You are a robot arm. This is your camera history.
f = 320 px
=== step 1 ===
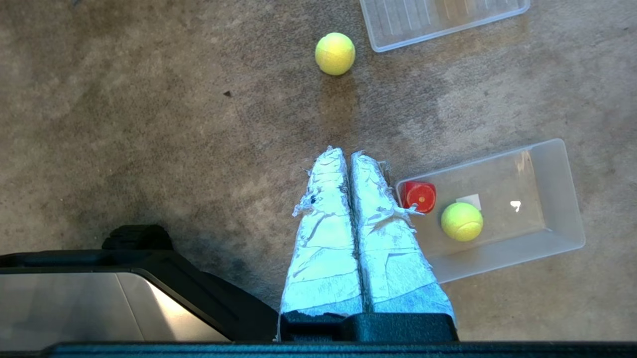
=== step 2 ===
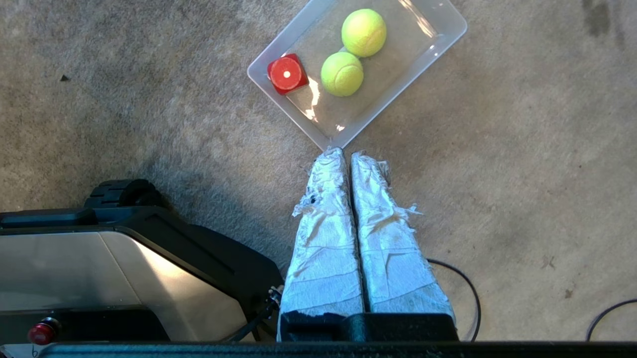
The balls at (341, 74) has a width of 61 mm.
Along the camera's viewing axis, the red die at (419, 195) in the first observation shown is 519 mm out.
